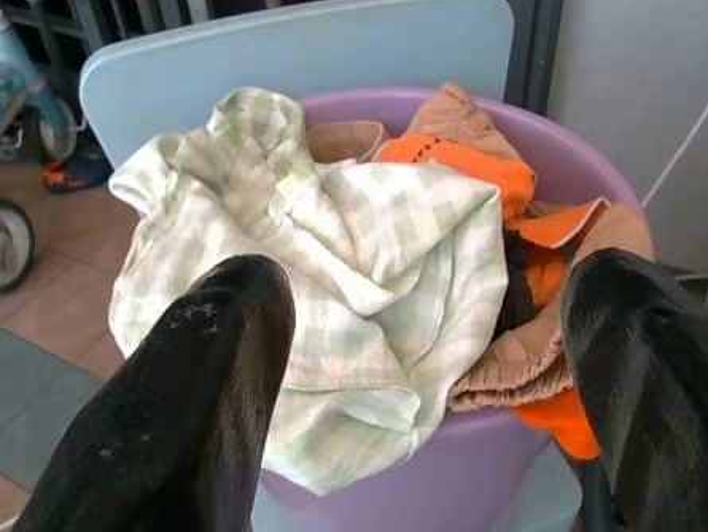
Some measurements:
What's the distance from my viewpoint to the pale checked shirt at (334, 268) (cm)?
Estimated at 34.4 cm.

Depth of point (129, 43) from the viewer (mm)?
Roughly 524 mm from the viewpoint.

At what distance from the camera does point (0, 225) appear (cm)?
Roughly 122.2 cm from the viewpoint.

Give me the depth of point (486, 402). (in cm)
About 30.6 cm.

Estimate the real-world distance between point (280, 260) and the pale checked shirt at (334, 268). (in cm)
roughly 3.7 cm

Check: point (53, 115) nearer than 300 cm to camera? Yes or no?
Yes

